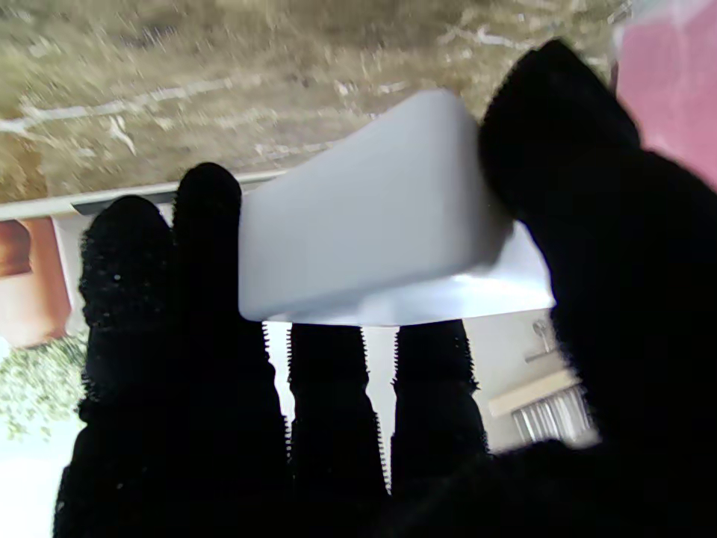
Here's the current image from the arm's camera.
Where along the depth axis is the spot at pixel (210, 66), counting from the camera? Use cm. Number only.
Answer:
28.4
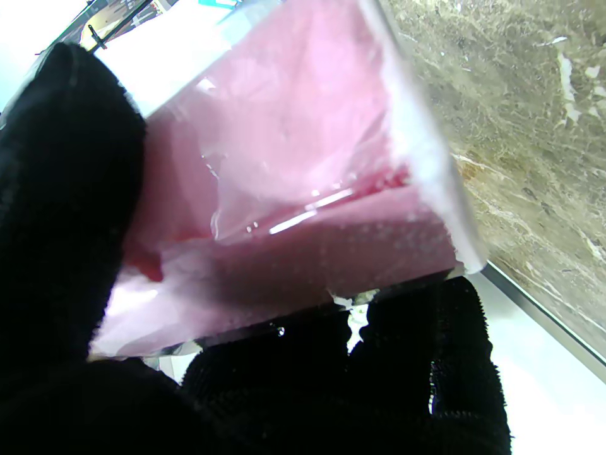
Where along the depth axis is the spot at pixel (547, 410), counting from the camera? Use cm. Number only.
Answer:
44.7
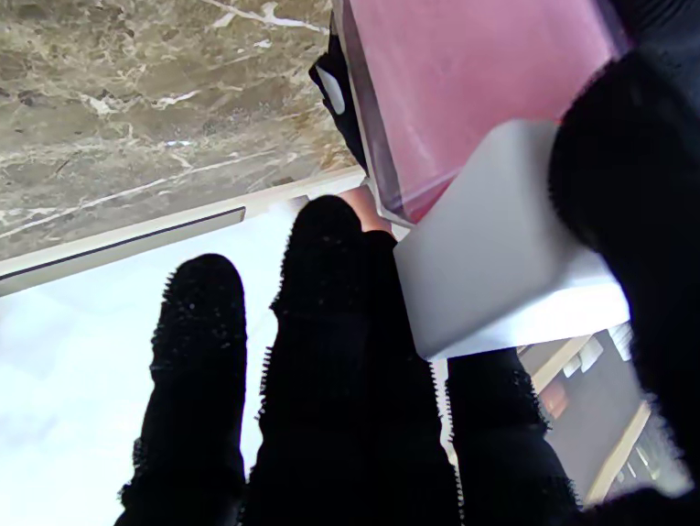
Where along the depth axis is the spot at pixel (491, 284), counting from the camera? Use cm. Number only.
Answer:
7.9
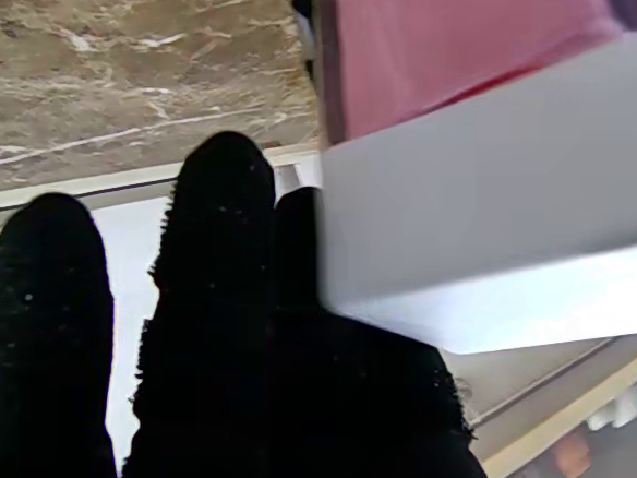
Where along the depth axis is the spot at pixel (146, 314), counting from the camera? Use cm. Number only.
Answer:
60.5
